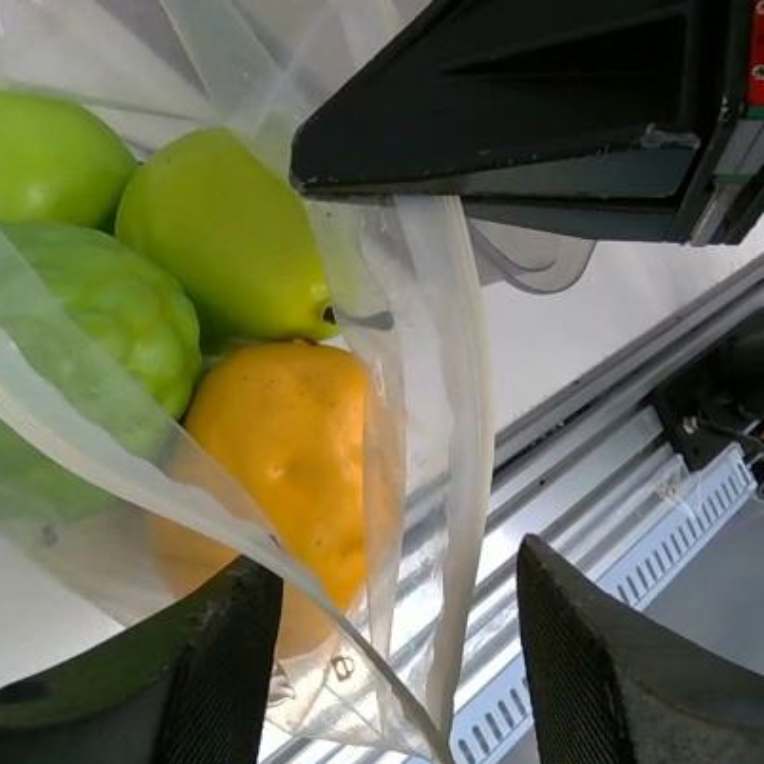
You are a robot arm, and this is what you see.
Question: Point to the orange citrus, then give the depth in cm. (Use 'null' if it's out of view.)
Answer: [289, 455], 18 cm

